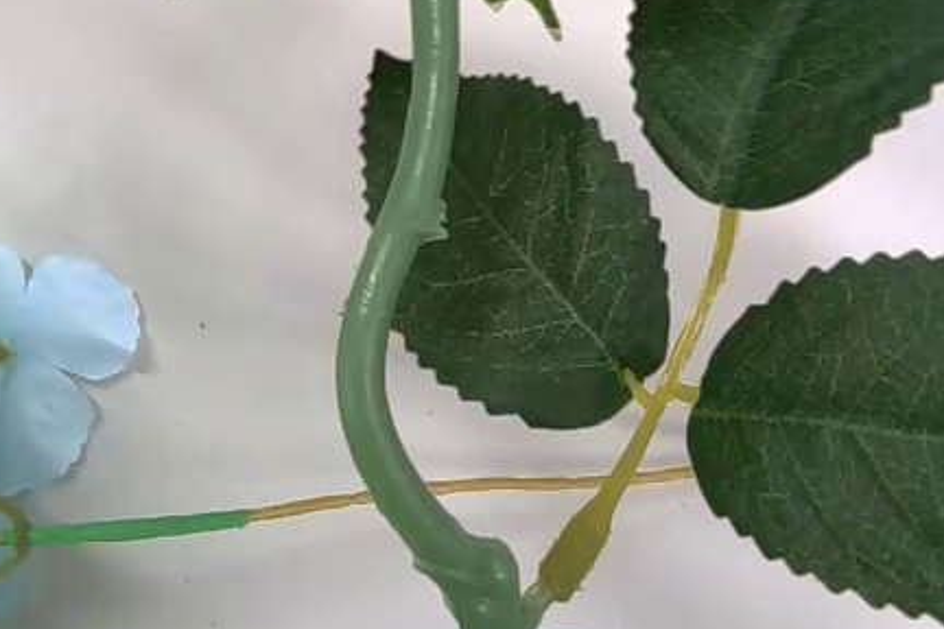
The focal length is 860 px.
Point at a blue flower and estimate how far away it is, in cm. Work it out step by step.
Pixel: (20, 411)
Edges: (52, 256), (52, 481)
Apparent size = 481 - 256 = 225 px
Actual size ≈ 5.8 cm
Distance from the camera = focal length × actual size / apparent size = 860 × 5.8 / 225 = 22.2 cm
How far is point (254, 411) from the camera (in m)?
0.217
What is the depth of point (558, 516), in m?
0.210
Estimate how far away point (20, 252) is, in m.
0.223
